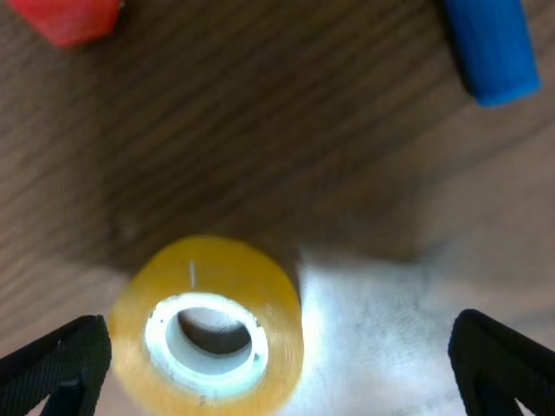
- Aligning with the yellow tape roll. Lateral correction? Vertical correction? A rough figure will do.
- 20 mm left, then 12 mm up.
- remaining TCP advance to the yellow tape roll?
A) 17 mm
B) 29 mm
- A
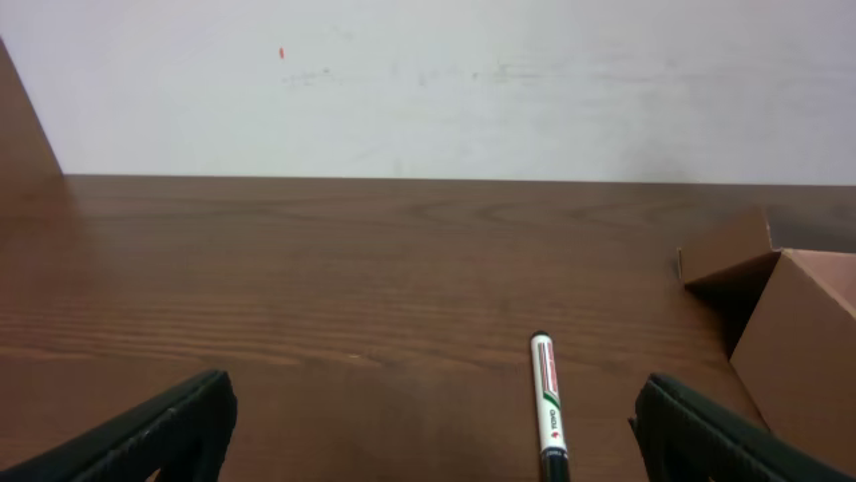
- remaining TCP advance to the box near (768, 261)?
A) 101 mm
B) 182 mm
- B
